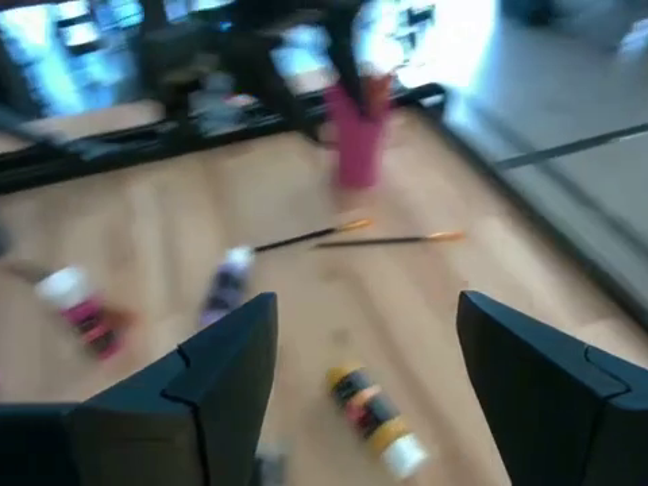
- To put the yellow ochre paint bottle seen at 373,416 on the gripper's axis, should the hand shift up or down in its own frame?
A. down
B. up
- A
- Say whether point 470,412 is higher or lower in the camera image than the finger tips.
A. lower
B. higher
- A
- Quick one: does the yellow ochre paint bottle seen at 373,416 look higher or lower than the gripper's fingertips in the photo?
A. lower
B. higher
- A
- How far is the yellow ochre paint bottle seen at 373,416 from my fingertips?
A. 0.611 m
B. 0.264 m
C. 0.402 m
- B
